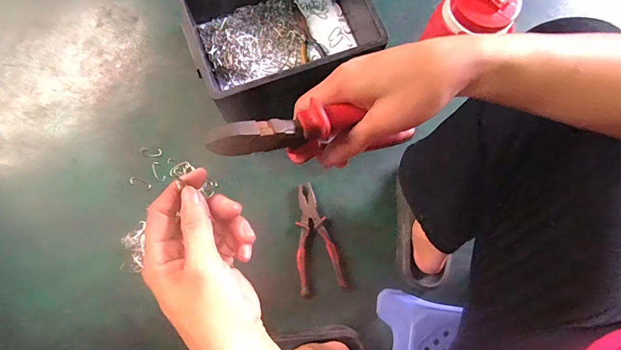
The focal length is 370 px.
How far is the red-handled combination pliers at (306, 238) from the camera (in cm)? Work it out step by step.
Edge pixels: (299, 184), (347, 288)
Real span across the view ≈ 20.9 cm
Span in the image = √((347 - 299)² + (288 - 184)²) = 115 px
Distance = focal length · real span / span in the image = 370 · 20.9 / 115 = 67.2 cm
